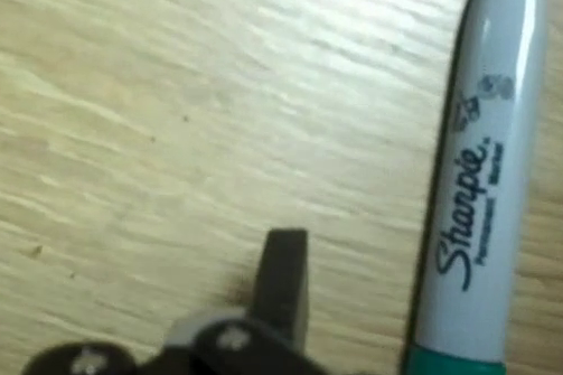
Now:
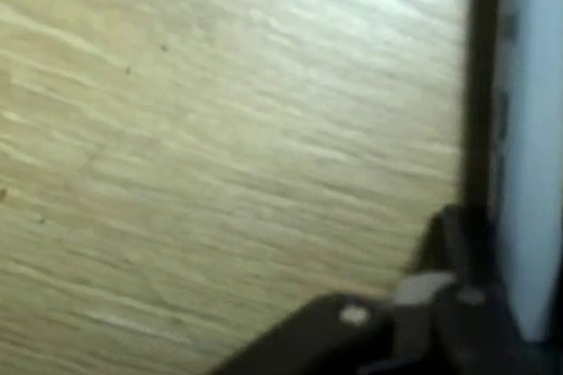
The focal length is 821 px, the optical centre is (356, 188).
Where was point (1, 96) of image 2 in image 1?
[39, 162]
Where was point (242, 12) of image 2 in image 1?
[255, 87]
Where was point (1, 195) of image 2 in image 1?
[36, 252]
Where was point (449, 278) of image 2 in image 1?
on the gripper
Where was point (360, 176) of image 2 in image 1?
[361, 231]
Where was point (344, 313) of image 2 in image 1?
on the gripper
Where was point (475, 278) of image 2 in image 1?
on the gripper
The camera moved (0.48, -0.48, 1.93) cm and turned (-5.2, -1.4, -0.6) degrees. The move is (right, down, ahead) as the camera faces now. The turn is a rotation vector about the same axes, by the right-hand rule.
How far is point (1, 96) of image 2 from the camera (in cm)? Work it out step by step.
In image 1: (39, 162)
Lens distortion: small
Corrected for the turn = (39, 162) rotated by (5.2, 1.4, 0.6) degrees = (60, 84)
Shift in x = 60 - 1 = 59 px
Pixels from centre = 60 - 356 = -296 px
Depth = (focal length * move right - pixels from centre * move ahead) / shift = (821 * 0.48 - (-296) * 1.93) / 59 = (394.08 - (-571.28)) / 59 = 965.36 / 59 = 16.4 cm
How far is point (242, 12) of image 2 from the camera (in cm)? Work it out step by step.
In image 1: (255, 87)
Lens distortion: small
Corrected for the turn = (255, 87) rotated by (5.2, 1.4, 0.6) degrees = (275, 10)
Shift in x = 275 - 242 = 33 px
Pixels from centre = 275 - 356 = -81 px
Depth = (focal length * move right - pixels from centre * move ahead) / shift = (821 * 0.48 - (-81) * 1.93) / 33 = (394.08 - (-156.33)) / 33 = 550.41 / 33 = 16.7 cm
